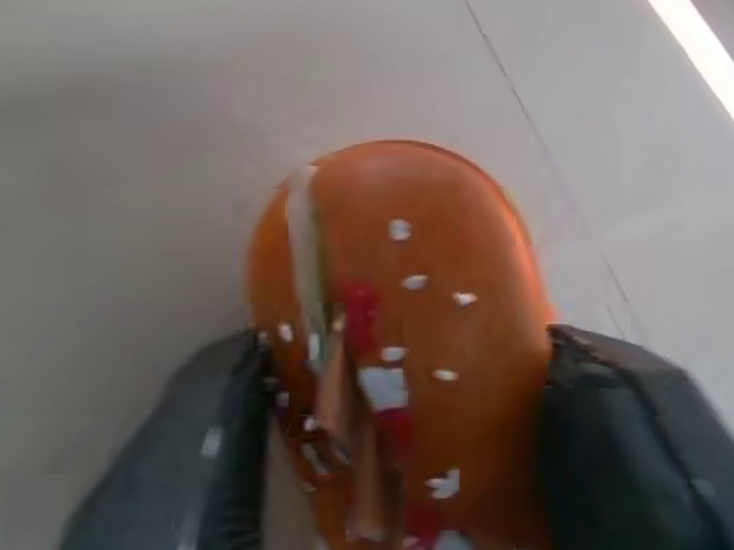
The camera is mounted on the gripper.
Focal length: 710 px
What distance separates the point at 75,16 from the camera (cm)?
11.0 cm

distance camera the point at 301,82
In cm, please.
12.8 cm

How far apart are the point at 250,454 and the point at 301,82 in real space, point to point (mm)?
74 mm

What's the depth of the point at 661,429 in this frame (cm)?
6.7 cm

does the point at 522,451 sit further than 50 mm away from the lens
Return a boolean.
true

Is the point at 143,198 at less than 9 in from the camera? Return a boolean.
true

